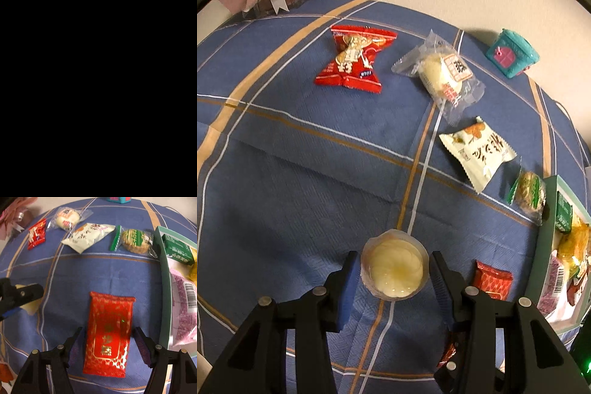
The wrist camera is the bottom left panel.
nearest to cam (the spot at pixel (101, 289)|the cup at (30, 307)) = The cup at (30, 307)
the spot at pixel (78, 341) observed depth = 3.6 inches
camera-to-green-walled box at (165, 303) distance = 4.0 inches
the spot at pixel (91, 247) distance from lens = 5.9 inches
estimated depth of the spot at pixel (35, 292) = 3.5 inches
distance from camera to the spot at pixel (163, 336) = 3.5 inches
